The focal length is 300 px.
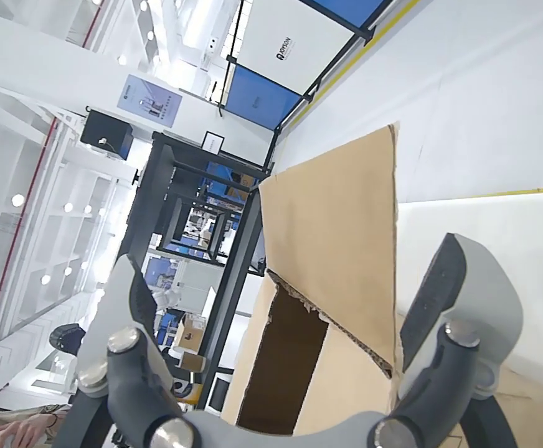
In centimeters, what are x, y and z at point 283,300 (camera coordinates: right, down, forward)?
(1.0, 9.1, 35.0)

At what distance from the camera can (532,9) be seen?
3.402 ft

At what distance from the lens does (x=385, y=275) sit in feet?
0.47

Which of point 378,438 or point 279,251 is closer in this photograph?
point 378,438

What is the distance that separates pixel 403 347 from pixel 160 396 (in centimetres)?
6.4

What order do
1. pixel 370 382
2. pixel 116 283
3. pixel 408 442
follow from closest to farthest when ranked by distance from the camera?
pixel 408 442, pixel 116 283, pixel 370 382

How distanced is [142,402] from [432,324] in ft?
0.23

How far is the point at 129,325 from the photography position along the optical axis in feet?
0.27

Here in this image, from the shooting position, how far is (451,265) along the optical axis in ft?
0.27

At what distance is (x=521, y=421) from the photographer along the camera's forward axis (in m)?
0.17

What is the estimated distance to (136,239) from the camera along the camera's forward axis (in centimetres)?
94.3

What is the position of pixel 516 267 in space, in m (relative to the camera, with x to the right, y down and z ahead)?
(0.222, 0.042, 0.254)

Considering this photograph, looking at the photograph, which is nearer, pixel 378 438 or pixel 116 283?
pixel 378 438

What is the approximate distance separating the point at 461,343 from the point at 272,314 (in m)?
0.29

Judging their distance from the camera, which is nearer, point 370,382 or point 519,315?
point 519,315

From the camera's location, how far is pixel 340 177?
179 mm

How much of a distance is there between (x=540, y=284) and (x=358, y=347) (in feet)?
0.59

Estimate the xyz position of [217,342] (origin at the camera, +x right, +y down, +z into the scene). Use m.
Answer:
(-0.165, 0.358, 0.911)

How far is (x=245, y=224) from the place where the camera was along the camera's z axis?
122.4 cm

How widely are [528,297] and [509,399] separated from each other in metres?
0.11

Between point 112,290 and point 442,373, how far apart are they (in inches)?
3.71

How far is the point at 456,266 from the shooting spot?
7.9 cm

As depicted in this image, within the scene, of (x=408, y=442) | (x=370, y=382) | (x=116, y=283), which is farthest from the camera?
(x=370, y=382)
